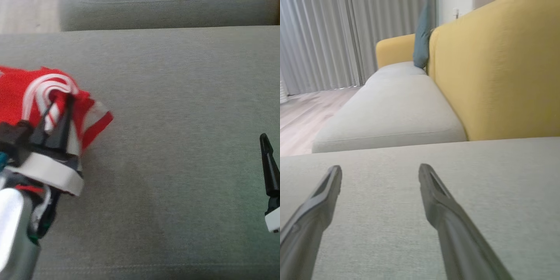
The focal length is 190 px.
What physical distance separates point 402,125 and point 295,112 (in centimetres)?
238.5

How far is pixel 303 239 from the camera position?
0.185 ft

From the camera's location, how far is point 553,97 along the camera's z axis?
550 millimetres

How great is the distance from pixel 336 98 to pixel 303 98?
906 mm

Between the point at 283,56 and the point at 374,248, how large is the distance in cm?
441.1

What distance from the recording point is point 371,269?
0.649 ft

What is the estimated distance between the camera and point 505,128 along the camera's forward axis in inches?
23.23

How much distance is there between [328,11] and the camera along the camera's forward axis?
3.142 metres

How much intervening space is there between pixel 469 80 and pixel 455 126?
5.92 inches

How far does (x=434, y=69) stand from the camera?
1.617 m

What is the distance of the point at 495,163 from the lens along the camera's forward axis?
380 mm

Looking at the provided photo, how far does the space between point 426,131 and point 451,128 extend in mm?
82

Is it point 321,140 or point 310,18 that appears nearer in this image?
point 321,140

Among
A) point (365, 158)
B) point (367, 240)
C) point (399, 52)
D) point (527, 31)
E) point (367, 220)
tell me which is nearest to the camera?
point (367, 240)

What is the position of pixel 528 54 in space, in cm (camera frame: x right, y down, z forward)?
(24.2, -19.5, 50.7)

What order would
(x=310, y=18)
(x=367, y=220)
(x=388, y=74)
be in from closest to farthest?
(x=367, y=220)
(x=388, y=74)
(x=310, y=18)

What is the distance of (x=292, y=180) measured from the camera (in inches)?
13.80

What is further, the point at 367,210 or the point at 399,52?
the point at 399,52

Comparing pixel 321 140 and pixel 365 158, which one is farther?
pixel 321 140

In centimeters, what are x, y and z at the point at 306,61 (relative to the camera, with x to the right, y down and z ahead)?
(-216.9, -152.8, 342.7)

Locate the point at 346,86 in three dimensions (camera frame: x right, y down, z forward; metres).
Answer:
(-1.452, -1.066, 3.683)

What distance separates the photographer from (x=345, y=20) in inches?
126.89

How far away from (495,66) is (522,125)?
17.2 centimetres
